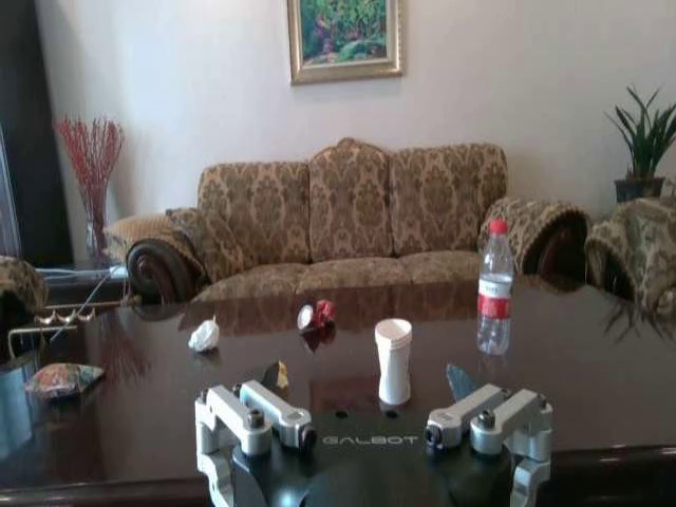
Input: What is the Euclidean distance between the colourful snack wrapper at [63, 378] and the upright white paper cup at [393, 361] in centimeters? Say it as you would aloud.
Output: sixty-four centimetres
Input: Please tell me the depth of the red-and-white scrap at [315, 314] as seen from the camera. Answer in centimeters. Say it as you would aloud.
Output: ninety centimetres
Input: Camera-to-crumpled white paper at [203, 336] range in centimeters? Say it as you would aloud.
Output: eighty-one centimetres
Input: Could you figure out which of the upright white paper cup at [393, 361] and point [363, 134] is farther away?
Output: point [363, 134]
Input: Guess how far point [461, 205] is from the lens. Answer in centimeters. Say it as you would aloud.
Output: two hundred fifteen centimetres
Input: Is distance camera to point [36, 189] smaller than 100 centimetres? Yes or no?
Output: no
Input: In this picture, how far from the camera is the colourful snack wrapper at [63, 378] in centimeters? Say it as you would aloud.
Output: sixty-six centimetres
